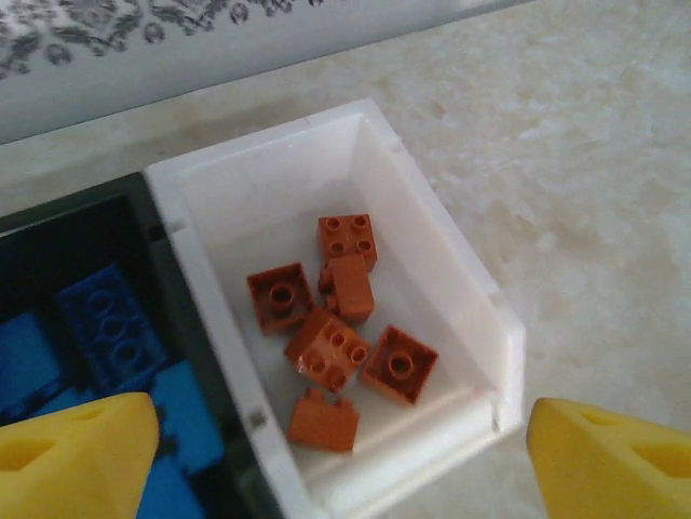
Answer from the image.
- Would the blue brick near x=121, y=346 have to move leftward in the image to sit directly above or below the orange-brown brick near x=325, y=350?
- No
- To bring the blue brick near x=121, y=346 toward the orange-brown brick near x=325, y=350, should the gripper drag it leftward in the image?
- No
